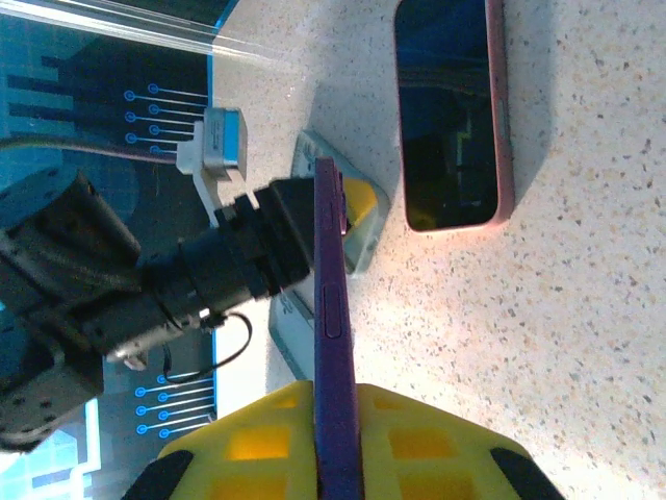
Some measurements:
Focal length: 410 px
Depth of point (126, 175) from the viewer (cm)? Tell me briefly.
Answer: Estimated at 72.6 centimetres.
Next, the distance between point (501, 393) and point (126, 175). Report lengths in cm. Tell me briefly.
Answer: About 72.2 centimetres.
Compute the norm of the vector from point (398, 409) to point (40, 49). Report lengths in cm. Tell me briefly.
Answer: I get 82.9 centimetres.
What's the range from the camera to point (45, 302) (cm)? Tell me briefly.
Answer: The camera is 22.6 centimetres from point (45, 302).
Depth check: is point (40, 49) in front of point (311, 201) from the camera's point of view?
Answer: No.
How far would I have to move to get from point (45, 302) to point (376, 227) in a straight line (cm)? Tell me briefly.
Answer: It's about 21.3 centimetres.
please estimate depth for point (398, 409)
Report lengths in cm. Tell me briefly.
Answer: Point (398, 409) sits about 7.7 centimetres away.
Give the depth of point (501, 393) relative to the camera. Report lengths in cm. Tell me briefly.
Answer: Approximately 21.3 centimetres.
